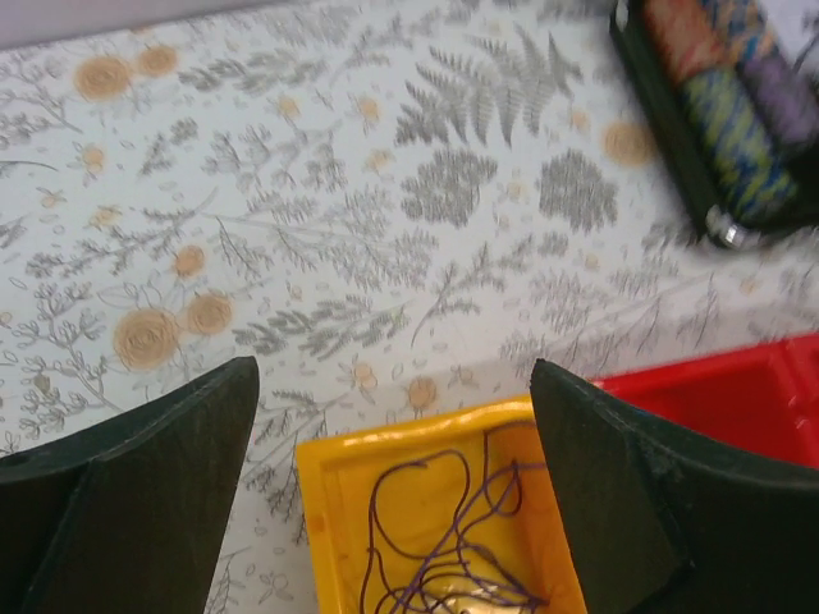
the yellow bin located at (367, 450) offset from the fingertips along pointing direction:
13 mm.
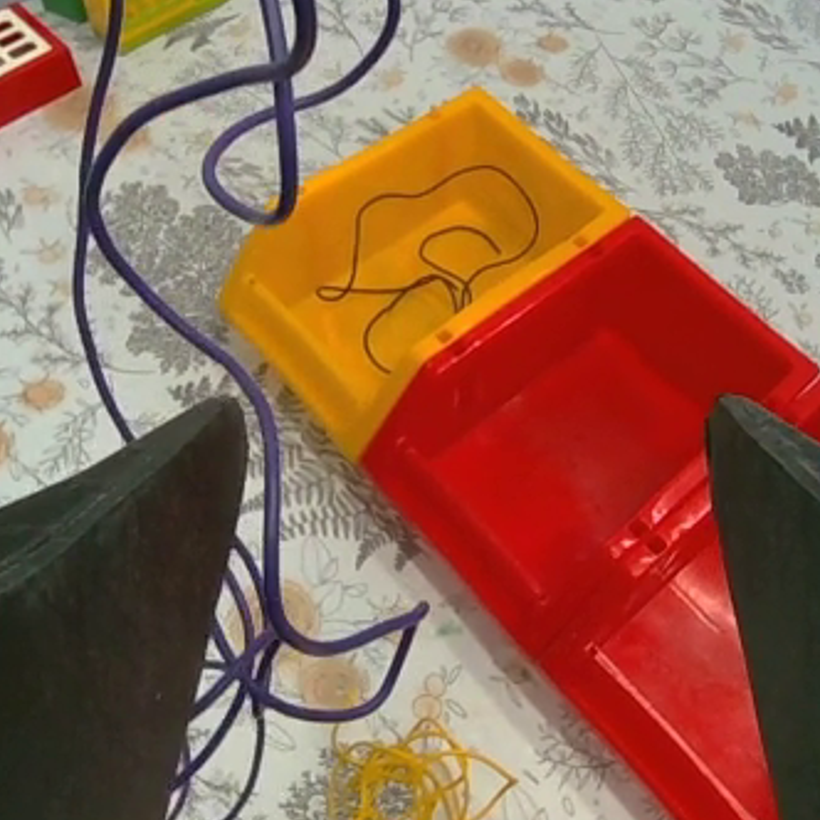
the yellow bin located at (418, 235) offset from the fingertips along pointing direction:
306 mm.
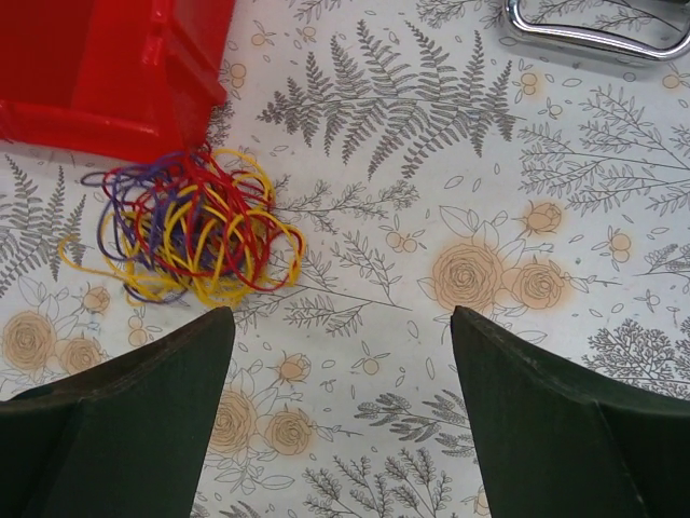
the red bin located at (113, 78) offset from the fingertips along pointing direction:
195 mm.
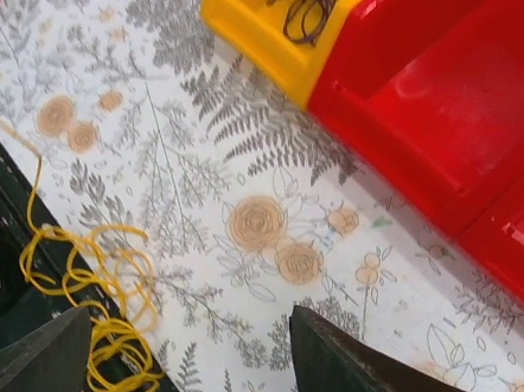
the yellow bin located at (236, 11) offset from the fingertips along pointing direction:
254 mm.
